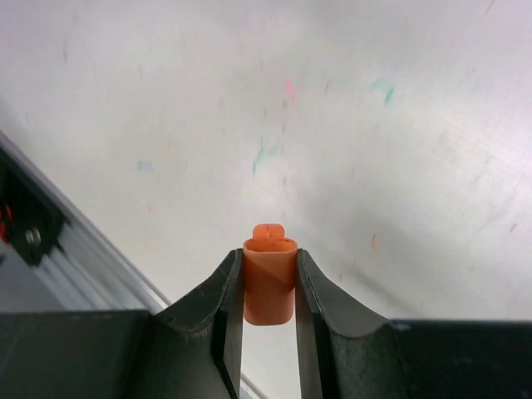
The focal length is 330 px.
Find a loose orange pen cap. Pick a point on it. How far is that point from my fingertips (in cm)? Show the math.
Where the fingertips would meet: at (269, 244), depth ~ 14.9 cm
Loose orange pen cap: at (269, 288), depth ~ 13.5 cm
Forward = object depth - fingertip depth = 13.5 - 14.9 = -1.4 cm
Right of the fingertips ~ 0.0 cm
Down from the fingertips ~ 1.7 cm
Total distance = sqrt(forward**2 + right**2 + down**2) = sqrt((-1.4)**2 + 0.0**2 + 1.7**2) = 2.2 cm
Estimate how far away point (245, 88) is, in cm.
23.5
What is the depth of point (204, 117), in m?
0.25
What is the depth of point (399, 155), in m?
0.20
